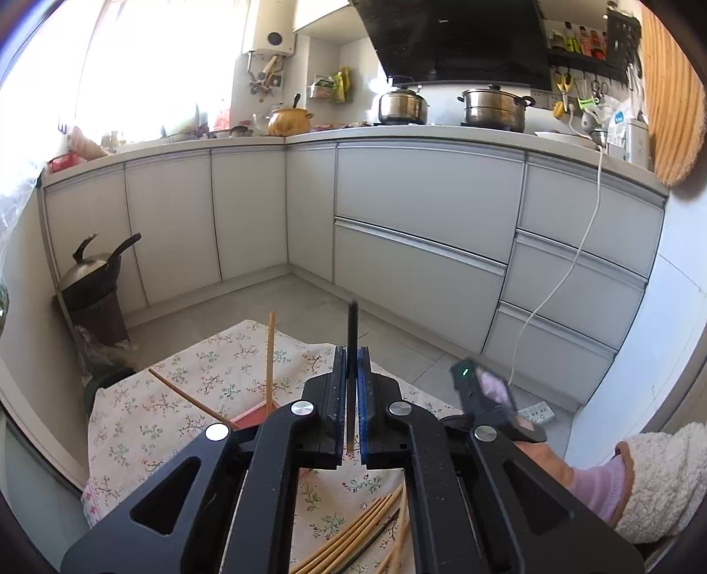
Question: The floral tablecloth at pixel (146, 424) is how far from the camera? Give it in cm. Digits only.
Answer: 32.5

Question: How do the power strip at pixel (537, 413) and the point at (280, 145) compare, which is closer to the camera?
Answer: power strip at pixel (537, 413)

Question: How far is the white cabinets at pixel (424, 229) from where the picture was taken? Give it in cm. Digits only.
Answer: 84.7

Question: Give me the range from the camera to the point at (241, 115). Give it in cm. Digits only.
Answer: 140.6

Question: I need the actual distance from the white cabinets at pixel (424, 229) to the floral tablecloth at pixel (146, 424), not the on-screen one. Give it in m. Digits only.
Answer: 0.895

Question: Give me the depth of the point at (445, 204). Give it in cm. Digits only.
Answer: 76.6

